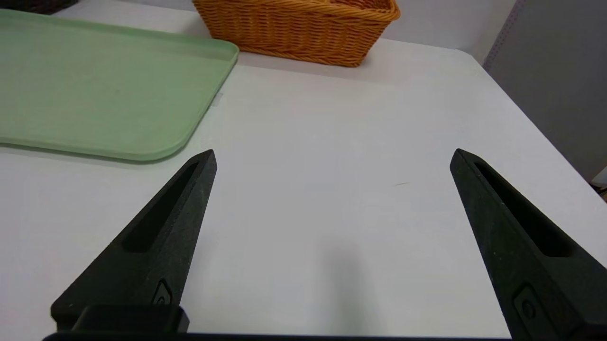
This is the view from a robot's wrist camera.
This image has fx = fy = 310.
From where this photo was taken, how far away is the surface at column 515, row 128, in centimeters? 38.2
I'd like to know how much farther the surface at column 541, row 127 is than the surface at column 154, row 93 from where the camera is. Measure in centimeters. 42.7
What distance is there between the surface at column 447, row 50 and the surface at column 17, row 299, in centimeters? 66.0
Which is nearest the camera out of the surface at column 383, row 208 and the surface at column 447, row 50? surface at column 383, row 208
